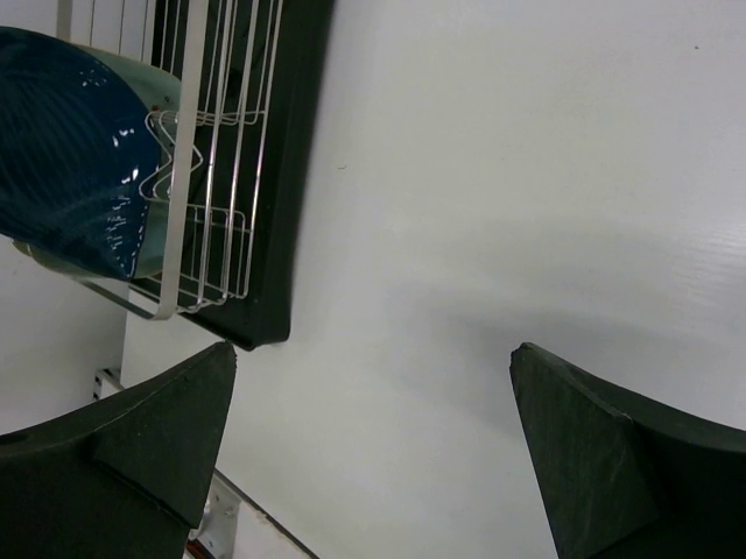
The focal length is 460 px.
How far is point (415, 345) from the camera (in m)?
0.371
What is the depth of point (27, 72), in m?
0.363
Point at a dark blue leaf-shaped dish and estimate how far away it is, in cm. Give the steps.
Pixel: (78, 150)
Opposite edges: (79, 49), (79, 266)
Size in pixels = 266 - 49 = 217 px
Actual size ≈ 18.7 cm
Depth = focal length * actual size / size in pixels = 460 * 18.7 / 217 = 39.6 cm
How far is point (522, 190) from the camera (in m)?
0.317
